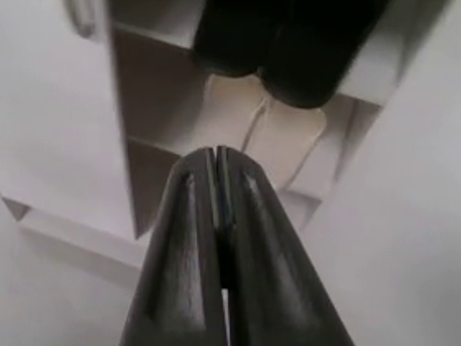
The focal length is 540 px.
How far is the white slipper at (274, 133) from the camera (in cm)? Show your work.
Real size ≈ 8.9 cm
Endpoints: (256, 122), (307, 154)
Apparent size = √((307 - 256)² + (154 - 122)²) = 60 px
Depth = focal length × real size / apparent size = 540 × 8.9 / 60 = 80.1 cm
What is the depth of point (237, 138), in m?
0.793
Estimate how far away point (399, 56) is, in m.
0.568
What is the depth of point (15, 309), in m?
1.105
